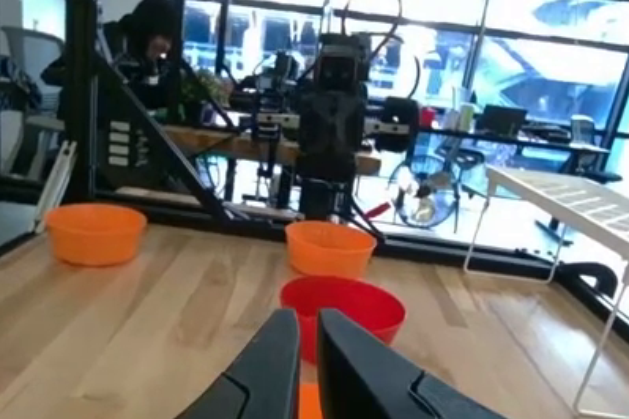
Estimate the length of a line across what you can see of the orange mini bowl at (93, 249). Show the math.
Physical size: about 10.3 cm
Opposite edges: (49, 234), (141, 234)
Apparent size = 141 - 49 = 92 px
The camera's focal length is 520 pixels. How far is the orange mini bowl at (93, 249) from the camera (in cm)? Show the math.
Distance from the camera = focal length * physical size / apparent size = 520 * 10.3 / 92 = 58.2 cm
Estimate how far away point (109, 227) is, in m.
0.68
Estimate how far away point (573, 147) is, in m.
3.56
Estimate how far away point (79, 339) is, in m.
0.45
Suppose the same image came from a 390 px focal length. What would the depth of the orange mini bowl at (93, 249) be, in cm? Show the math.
Distance from the camera = focal length * physical size / apparent size = 390 * 10.3 / 92 = 43.7 cm
